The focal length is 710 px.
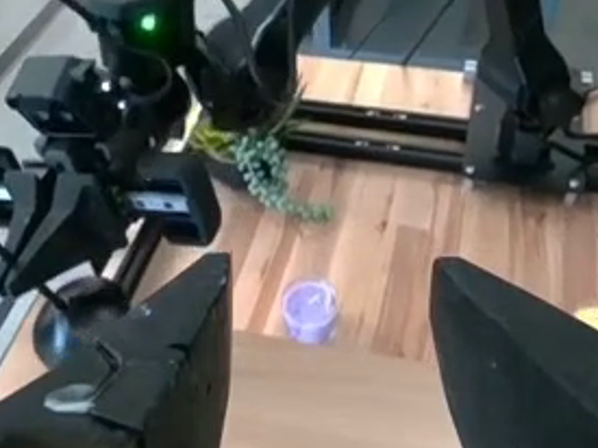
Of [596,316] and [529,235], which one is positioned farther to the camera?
[529,235]

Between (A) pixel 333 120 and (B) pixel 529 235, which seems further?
(A) pixel 333 120

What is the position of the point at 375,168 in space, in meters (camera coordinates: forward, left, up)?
(0.812, -0.086, 0.065)

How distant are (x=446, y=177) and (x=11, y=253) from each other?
0.523 metres

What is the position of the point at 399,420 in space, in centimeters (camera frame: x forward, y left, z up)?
(45.7, -6.2, -12.4)

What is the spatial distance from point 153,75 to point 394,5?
219.5 cm

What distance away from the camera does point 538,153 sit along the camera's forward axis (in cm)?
76.2

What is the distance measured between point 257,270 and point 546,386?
657 millimetres

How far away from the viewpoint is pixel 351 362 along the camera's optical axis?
48.6 centimetres

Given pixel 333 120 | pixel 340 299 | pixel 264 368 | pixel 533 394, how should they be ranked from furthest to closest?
1. pixel 333 120
2. pixel 340 299
3. pixel 264 368
4. pixel 533 394

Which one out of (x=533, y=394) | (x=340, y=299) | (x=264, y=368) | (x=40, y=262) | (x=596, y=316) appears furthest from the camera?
(x=340, y=299)

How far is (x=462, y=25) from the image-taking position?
2391 mm

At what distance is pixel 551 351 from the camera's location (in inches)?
2.98

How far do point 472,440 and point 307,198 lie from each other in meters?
0.695

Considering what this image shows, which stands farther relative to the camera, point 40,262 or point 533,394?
point 40,262

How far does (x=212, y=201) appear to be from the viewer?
0.428m

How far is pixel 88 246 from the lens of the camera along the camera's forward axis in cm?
43.2

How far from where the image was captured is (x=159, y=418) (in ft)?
0.212

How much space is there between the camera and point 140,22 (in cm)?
43.4

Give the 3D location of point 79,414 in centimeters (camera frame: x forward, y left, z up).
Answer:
(6.2, 1.9, -1.6)

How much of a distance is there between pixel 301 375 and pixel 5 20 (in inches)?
108.07

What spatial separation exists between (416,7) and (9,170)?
2.251 metres

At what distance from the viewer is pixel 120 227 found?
17.26 inches
